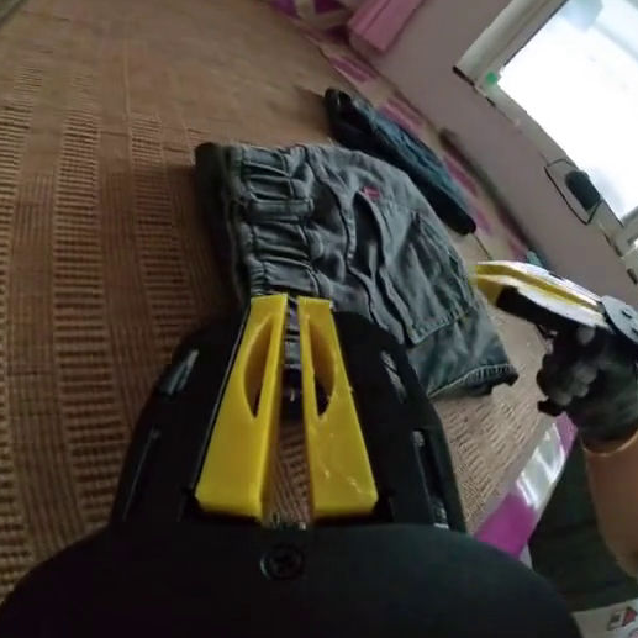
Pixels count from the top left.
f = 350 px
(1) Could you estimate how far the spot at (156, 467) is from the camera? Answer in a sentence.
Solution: The spot at (156, 467) appears at a camera distance of 6.6 centimeters.
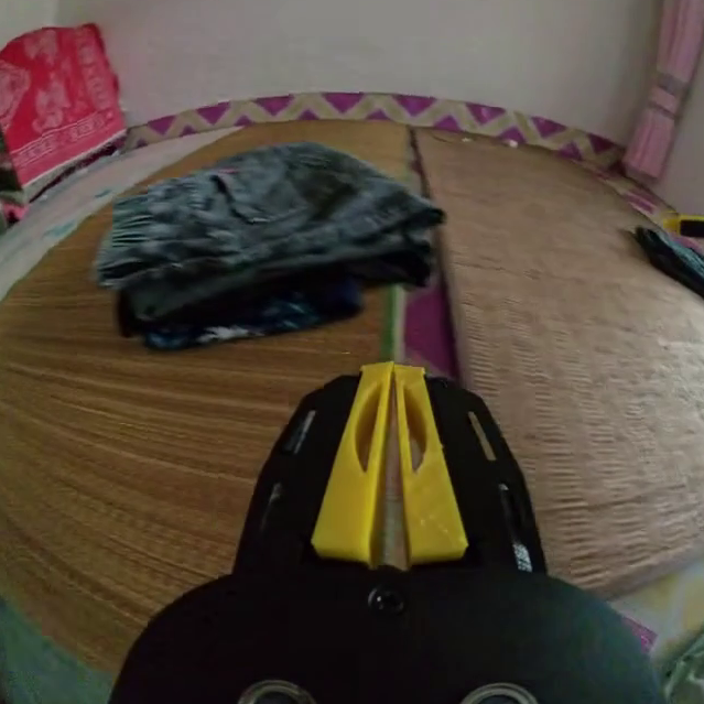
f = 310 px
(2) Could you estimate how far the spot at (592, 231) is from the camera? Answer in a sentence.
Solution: The spot at (592, 231) appears at a camera distance of 64.6 centimeters.
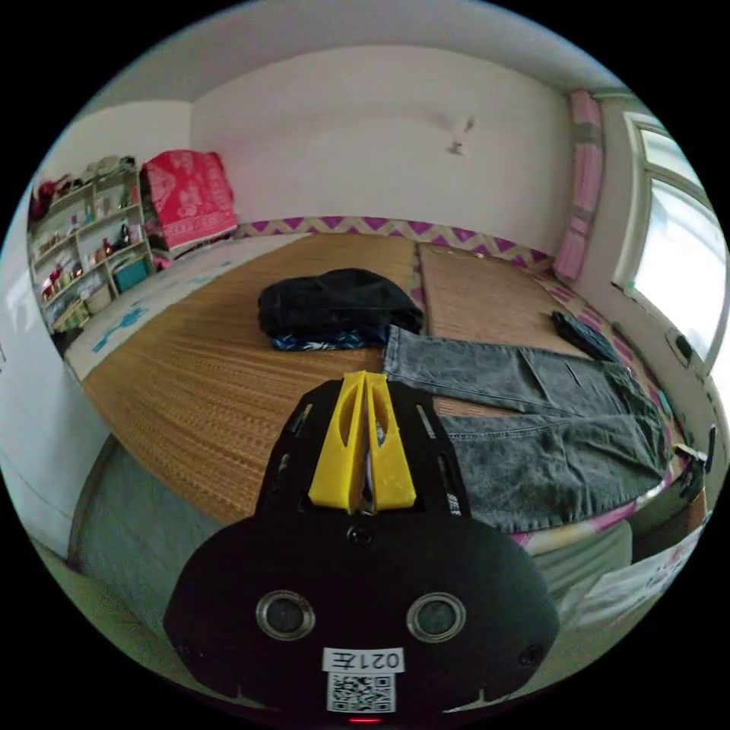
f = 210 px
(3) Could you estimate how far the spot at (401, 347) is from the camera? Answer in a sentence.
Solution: The spot at (401, 347) appears at a camera distance of 51.7 centimeters.
